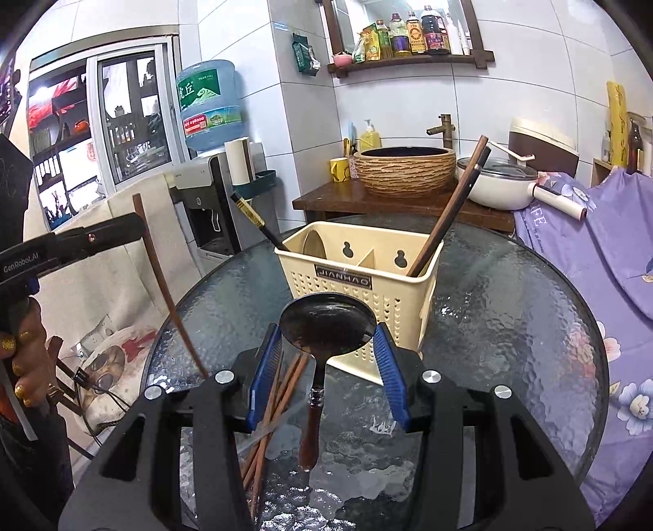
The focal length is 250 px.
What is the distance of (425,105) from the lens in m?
0.89

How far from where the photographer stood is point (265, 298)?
0.43m

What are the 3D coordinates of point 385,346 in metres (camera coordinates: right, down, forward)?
(0.025, 0.035, 0.099)

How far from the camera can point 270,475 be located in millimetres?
175

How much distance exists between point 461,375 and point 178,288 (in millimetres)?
1225

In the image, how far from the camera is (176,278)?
106.7cm

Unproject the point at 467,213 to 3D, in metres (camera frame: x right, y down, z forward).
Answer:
(0.404, -0.144, 0.630)

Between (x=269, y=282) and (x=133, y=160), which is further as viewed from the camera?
(x=133, y=160)

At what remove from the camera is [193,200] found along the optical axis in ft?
3.10

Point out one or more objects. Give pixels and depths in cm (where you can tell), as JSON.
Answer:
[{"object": "spoon", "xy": [327, 323], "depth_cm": 12.8}, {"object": "cream utensil basket", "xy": [367, 286], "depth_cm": 18.9}, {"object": "round glass table", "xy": [510, 327]}]

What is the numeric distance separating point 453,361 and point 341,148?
46.27 inches

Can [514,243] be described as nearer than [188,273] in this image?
Yes

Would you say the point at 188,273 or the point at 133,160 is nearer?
the point at 133,160

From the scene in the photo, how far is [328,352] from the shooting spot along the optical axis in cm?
12.9

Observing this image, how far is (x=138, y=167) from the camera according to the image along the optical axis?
843 mm

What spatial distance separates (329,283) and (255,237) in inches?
35.42

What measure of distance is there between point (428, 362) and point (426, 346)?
0.086ft

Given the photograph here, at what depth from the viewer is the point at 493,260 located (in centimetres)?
42.2
